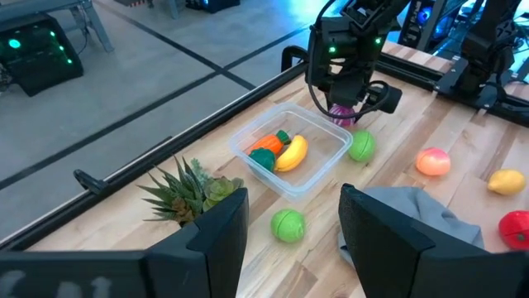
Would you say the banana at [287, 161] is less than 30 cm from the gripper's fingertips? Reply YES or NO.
NO
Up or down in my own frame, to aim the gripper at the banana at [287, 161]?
down
